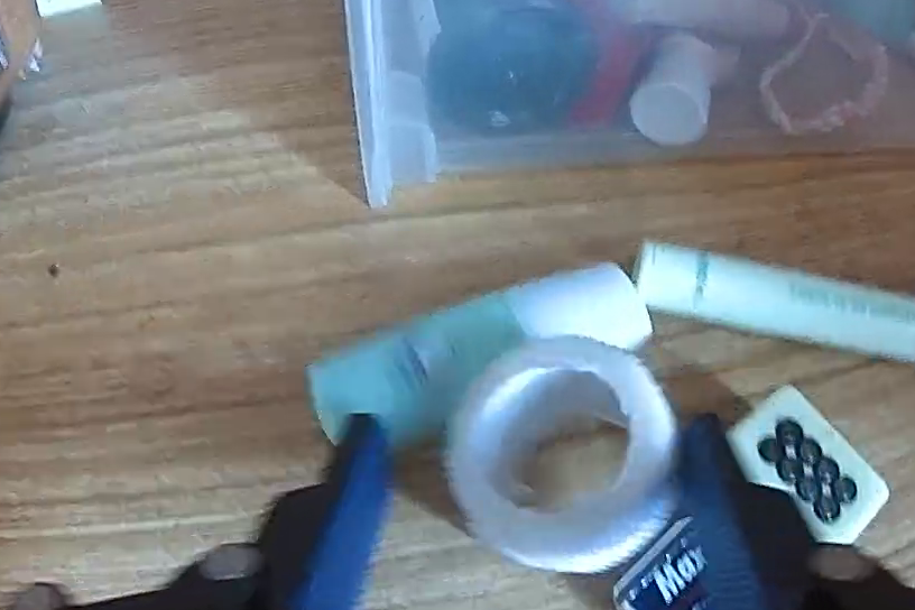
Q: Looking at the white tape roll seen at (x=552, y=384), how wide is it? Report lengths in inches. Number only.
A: 1.5
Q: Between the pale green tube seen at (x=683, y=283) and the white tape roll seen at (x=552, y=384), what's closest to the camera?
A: white tape roll
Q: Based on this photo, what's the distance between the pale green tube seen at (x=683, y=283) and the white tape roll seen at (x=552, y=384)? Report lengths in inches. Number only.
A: 1.7
